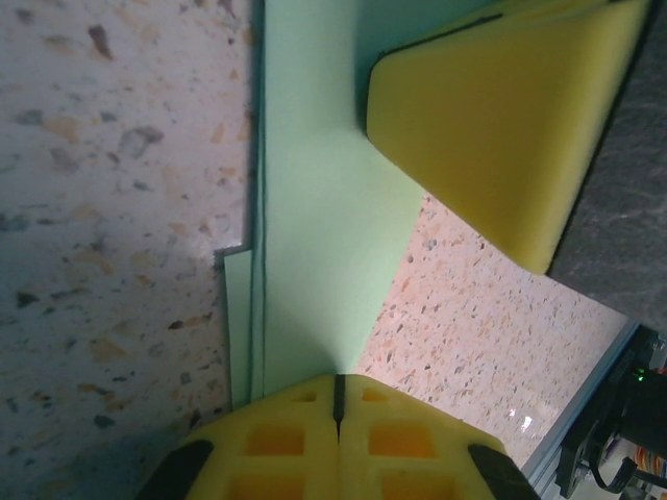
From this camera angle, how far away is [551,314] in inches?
7.48

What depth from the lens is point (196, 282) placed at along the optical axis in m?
0.065

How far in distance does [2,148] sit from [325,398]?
6.3cm

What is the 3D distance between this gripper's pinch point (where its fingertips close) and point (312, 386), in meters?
0.013

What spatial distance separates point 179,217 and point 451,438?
0.054 metres

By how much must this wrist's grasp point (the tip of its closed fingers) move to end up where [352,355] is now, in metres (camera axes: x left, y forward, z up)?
(-0.003, 0.003, 0.009)

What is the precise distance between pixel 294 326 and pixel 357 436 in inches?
0.96

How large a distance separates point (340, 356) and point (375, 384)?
1.2cm

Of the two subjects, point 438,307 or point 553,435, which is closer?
point 438,307

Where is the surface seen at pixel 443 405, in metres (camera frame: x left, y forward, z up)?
(-0.038, 0.139, -0.054)

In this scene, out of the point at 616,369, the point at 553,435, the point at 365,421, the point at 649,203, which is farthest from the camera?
the point at 616,369

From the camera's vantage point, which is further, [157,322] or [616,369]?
[616,369]

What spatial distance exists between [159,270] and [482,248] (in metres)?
0.097

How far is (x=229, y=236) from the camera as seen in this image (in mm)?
67

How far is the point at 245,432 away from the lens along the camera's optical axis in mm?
66

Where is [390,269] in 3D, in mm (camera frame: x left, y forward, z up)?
(-13, 96, -5)

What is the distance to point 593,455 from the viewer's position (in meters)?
0.313

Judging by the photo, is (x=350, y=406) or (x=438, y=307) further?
(x=438, y=307)

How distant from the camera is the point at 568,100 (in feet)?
0.154

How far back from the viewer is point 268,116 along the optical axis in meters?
0.064

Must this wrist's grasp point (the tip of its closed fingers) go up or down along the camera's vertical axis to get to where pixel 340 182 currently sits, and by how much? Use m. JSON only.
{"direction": "up", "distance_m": 0.047}

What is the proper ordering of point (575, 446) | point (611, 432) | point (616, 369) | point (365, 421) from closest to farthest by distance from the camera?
point (365, 421), point (575, 446), point (611, 432), point (616, 369)

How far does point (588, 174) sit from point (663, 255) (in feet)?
0.048

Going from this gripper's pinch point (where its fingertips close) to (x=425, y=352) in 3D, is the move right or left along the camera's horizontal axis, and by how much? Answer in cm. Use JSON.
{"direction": "right", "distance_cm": 2.6}

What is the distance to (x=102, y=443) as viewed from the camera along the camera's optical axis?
6.2 cm

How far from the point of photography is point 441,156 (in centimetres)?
6.3

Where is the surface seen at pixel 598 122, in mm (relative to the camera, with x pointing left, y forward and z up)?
(-31, 47, 15)
